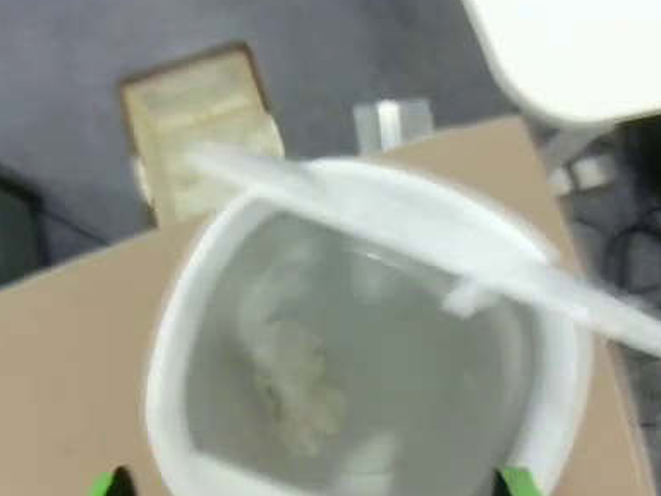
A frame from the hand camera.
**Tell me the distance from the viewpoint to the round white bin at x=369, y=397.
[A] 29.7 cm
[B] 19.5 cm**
[A] 29.7 cm

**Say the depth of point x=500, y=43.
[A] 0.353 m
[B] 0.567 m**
[A] 0.353 m

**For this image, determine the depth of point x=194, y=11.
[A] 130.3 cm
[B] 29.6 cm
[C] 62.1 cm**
[A] 130.3 cm

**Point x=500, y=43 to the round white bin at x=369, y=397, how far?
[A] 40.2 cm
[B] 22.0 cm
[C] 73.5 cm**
[B] 22.0 cm

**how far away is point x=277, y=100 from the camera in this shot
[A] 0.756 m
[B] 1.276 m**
[B] 1.276 m

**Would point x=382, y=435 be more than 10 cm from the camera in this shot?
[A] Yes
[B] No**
[A] Yes

